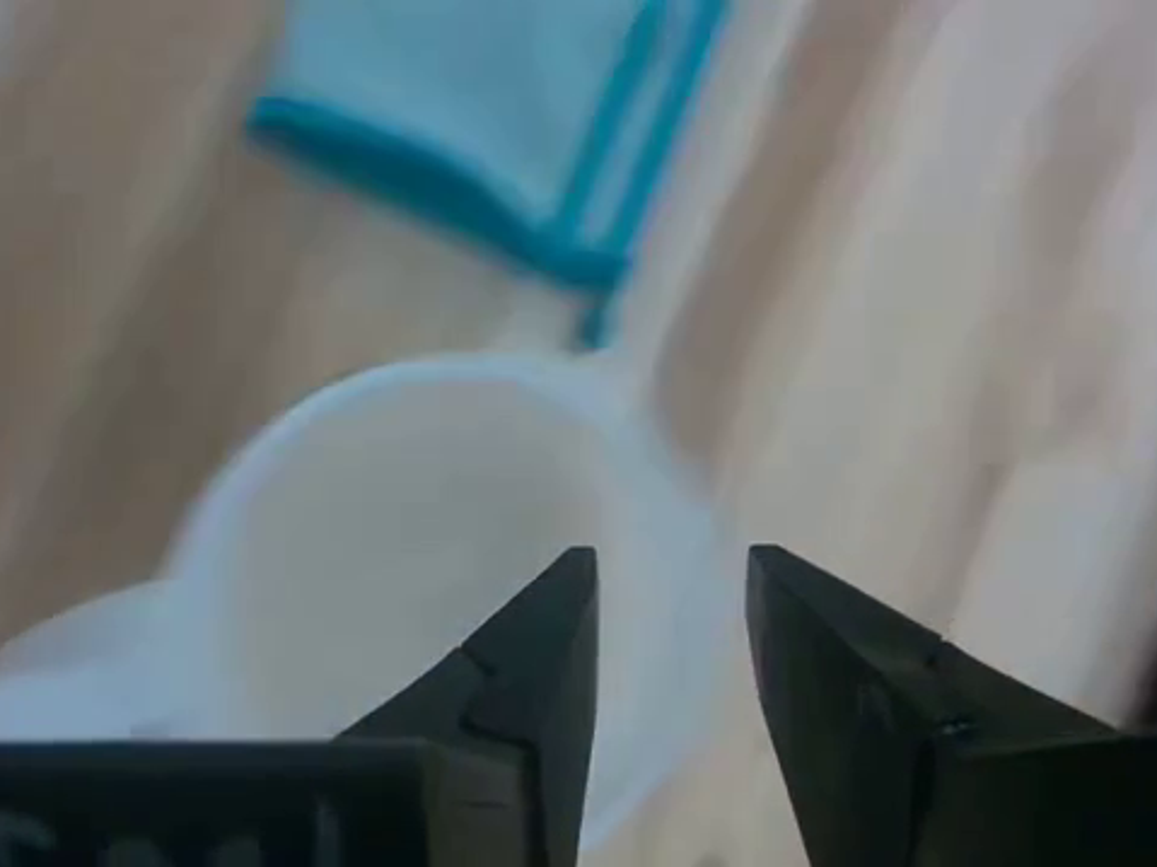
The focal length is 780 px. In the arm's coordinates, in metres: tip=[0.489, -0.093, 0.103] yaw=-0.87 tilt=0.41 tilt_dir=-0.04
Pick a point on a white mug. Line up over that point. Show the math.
White mug: pixel (457, 467)
Where the gripper would land: (525, 485)
Offset right in the image ≈ -0.018 m
Offset up in the image ≈ 0.006 m
Image right, in the arm's axes = (cos(yaw), sin(yaw)) = (cos(-0.87), sin(-0.87)) = (0.645, -0.764)
Image up, in the arm's axes = (-sin(yaw), cos(yaw)) = (0.764, 0.645)
Move = offset right · image right + offset up · image up = -0.018 · (0.645, -0.764) + 0.006 · (0.764, 0.645) = (-0.007, 0.018) m
Goal = tip + move = (0.489, -0.093) + (-0.007, 0.018) = (0.482, -0.075) m
Distance to move = √((-0.007)² + 0.018²) = 0.019 m
Lined up to begin with (within 0.02 m)? 0.019 < 0.02, so yes
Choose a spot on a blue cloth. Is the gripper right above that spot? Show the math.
Blue cloth: pixel (489, 107)
Where the gripper would land: (525, 485)
Offset right in the image ≈ -0.012 m
Offset up in the image ≈ 0.093 m
Image right, in the arm's axes = (cos(yaw), sin(yaw)) = (cos(-0.87), sin(-0.87)) = (0.645, -0.764)
Image up, in the arm's axes = (-sin(yaw), cos(yaw)) = (0.764, 0.645)
Move = offset right · image right + offset up · image up = -0.012 · (0.645, -0.764) + 0.093 · (0.764, 0.645) = (0.063, 0.069) m
Goal = tip + move = (0.489, -0.093) + (0.063, 0.069) = (0.552, -0.024) m
Distance to move = √(0.063² + 0.069²) = 0.093 m
Lined up (within 0.02 m)? 0.093 ≥ 0.02, so no
